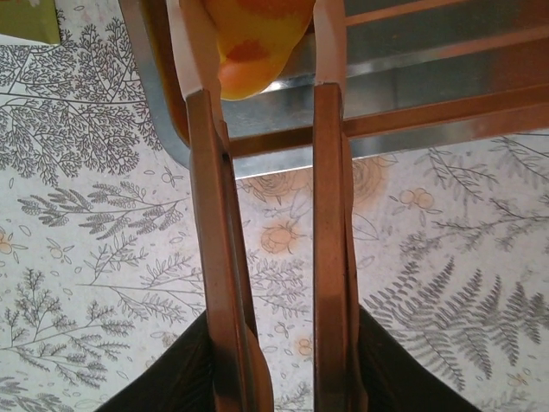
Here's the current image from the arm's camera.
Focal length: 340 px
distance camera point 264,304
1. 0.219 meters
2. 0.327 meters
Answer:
1
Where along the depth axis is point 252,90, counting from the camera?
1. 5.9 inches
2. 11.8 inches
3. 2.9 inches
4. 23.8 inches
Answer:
1
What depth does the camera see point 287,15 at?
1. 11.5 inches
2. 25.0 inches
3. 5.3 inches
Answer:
3
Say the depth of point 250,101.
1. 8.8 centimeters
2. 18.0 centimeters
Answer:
2
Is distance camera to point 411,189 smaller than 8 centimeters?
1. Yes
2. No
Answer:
2
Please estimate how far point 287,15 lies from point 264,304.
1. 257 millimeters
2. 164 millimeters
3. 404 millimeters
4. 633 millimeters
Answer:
2
